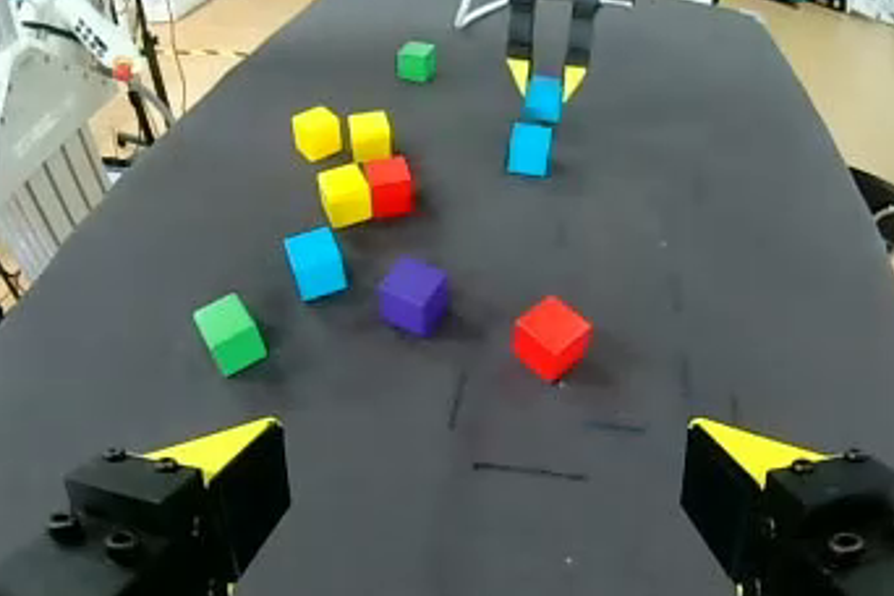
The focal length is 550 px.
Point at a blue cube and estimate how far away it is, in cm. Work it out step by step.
Pixel: (317, 260)
Edge pixels: (307, 234), (327, 294)
Size in pixels = sqrt((327 - 307)**2 + (294 - 234)**2) = 63 px
Actual size ~ 3.8 cm
Distance from the camera = focal length * actual size / size in pixels = 550 * 3.8 / 63 = 33.2 cm
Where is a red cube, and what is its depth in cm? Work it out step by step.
Pixel: (550, 338)
Edge pixels: (526, 364), (575, 314)
Size in pixels = sqrt((575 - 526)**2 + (364 - 314)**2) = 70 px
Actual size ~ 3.9 cm
Distance from the camera = focal length * actual size / size in pixels = 550 * 3.9 / 70 = 30.6 cm
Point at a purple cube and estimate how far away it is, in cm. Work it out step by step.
Pixel: (416, 291)
Edge pixels: (398, 328), (429, 267)
Size in pixels = sqrt((429 - 398)**2 + (328 - 267)**2) = 68 px
Actual size ~ 4.0 cm
Distance from the camera = focal length * actual size / size in pixels = 550 * 4.0 / 68 = 32.4 cm
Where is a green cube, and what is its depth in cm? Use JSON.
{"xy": [223, 320], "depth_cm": 27.5}
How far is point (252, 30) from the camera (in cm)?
250.4
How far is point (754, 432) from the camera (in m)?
0.28
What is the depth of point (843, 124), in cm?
217.8
